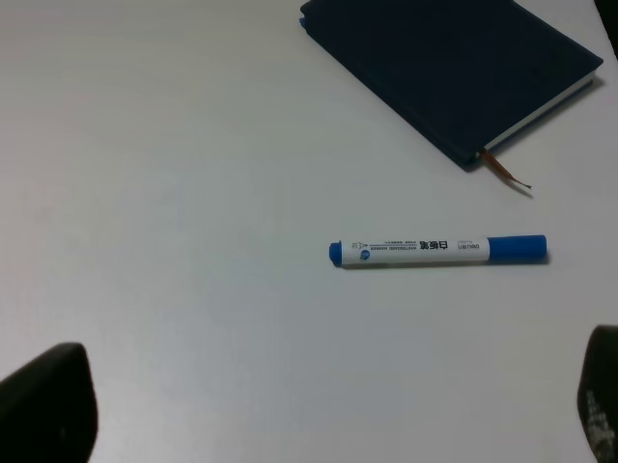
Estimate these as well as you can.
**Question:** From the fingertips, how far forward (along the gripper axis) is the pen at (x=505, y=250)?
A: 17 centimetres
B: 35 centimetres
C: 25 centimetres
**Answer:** C

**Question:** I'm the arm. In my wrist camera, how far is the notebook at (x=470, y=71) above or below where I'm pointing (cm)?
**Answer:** up 1 centimetre

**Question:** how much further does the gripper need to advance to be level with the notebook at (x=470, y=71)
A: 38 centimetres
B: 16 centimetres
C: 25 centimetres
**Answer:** A

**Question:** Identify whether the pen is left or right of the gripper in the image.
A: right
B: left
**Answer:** A

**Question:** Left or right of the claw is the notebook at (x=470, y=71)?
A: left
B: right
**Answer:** B

